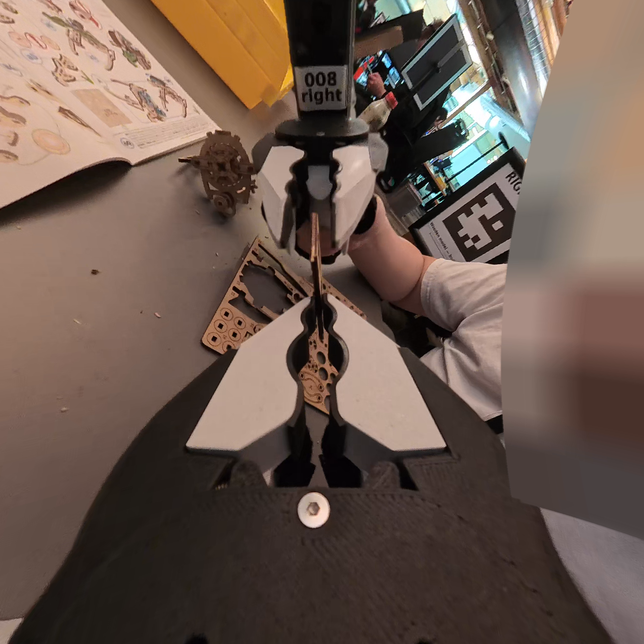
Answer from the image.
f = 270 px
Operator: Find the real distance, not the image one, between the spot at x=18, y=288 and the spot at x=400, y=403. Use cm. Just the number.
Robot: 17.7
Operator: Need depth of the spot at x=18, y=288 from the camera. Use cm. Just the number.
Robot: 12.7
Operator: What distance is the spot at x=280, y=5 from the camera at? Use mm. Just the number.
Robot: 442
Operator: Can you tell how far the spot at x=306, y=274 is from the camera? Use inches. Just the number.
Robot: 12.5
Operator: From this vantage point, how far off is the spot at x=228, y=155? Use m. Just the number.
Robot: 0.221
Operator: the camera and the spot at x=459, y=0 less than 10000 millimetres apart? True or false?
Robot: True
